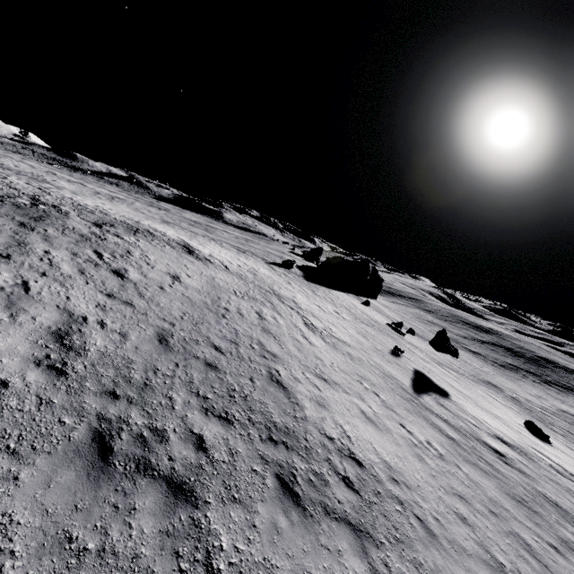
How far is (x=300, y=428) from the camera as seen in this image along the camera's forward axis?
28.5 feet

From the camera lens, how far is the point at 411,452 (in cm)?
1059

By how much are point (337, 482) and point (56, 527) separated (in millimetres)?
5905

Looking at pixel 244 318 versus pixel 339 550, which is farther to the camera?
pixel 244 318

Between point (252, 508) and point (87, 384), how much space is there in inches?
182

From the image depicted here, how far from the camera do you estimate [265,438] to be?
7.68 m

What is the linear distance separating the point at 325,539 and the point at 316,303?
22.5 metres

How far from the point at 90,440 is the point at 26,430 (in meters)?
1.07

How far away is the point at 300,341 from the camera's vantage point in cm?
1561

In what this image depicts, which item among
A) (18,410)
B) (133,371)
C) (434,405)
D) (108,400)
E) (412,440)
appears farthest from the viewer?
(434,405)

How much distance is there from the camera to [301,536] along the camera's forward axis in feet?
18.9

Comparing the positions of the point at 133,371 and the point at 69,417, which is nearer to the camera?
the point at 69,417

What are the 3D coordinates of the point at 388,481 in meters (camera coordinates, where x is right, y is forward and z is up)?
(3.01, 8.48, -5.74)

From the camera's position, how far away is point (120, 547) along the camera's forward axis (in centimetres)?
442

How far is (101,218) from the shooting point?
21.4 meters

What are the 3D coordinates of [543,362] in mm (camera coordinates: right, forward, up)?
(61003, 68375, -18055)

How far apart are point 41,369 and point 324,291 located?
33.6 metres

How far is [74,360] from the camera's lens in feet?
23.5

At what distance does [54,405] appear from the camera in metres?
5.93

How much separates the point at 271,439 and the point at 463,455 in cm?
1025

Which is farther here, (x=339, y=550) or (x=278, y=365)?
(x=278, y=365)

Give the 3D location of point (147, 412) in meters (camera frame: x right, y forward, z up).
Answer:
(-3.28, 6.76, -2.95)

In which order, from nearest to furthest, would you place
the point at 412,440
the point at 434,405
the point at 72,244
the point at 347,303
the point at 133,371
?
the point at 133,371 < the point at 412,440 < the point at 72,244 < the point at 434,405 < the point at 347,303
